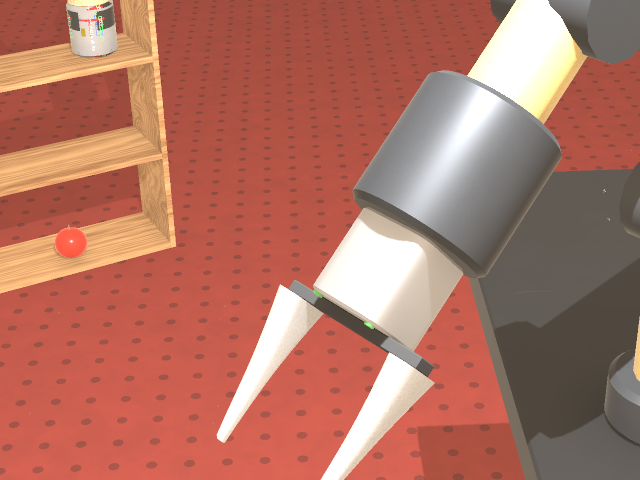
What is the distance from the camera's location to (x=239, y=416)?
0.565 meters

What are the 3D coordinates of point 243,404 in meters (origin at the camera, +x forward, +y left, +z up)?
(0.564, 0.036, -0.077)

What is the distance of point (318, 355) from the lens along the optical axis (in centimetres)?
203.6

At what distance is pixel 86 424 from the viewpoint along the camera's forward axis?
1884mm

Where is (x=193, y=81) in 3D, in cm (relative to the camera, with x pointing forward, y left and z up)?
(317.1, 33.5, 42.0)

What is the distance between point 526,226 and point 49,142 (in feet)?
6.655

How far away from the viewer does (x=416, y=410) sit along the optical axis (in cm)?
189.5

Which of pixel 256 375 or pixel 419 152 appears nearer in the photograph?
pixel 419 152

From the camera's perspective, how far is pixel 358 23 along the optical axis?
3.554m

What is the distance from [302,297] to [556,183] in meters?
0.554

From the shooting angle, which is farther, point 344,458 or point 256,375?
point 256,375

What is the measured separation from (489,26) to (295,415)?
6.304 ft

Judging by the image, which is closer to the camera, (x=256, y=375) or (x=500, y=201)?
(x=500, y=201)

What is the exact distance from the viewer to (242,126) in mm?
2901

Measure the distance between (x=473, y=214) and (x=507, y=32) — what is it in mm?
90

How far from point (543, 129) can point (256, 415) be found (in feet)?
4.649

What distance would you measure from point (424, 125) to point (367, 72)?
8.850 ft

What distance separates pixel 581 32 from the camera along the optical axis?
0.537 metres

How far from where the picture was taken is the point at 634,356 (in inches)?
30.31

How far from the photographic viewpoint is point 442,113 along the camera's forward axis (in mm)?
529

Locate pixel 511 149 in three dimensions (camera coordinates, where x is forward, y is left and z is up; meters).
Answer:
(0.524, -0.084, 0.040)
